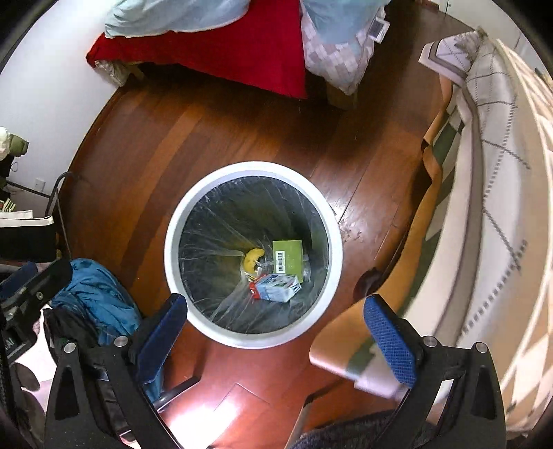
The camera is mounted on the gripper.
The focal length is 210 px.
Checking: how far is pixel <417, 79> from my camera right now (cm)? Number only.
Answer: 51
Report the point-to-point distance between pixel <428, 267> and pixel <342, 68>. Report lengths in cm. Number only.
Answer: 41
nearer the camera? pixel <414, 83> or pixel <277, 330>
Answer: pixel <277, 330>
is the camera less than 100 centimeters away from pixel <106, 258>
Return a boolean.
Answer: true
